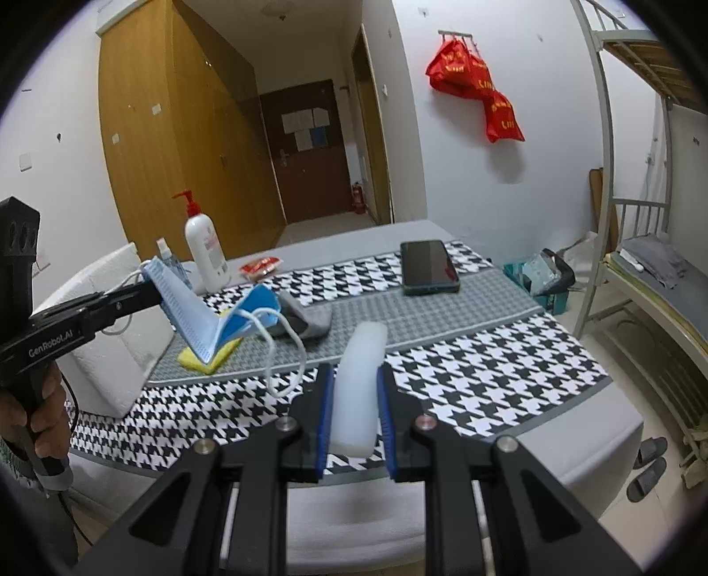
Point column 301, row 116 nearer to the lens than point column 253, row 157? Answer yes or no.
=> no
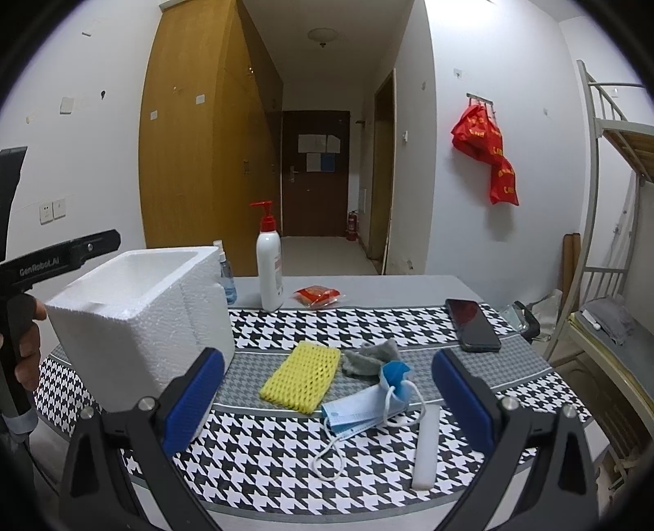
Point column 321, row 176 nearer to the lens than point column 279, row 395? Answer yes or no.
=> no
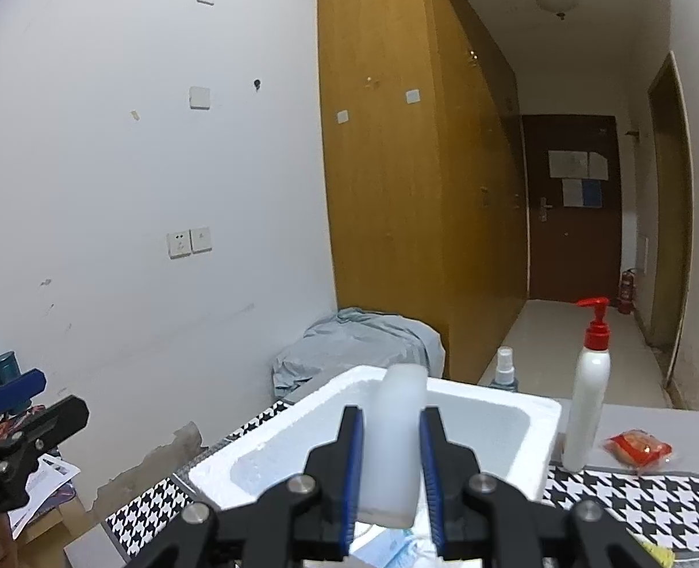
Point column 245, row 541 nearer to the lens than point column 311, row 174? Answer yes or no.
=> yes
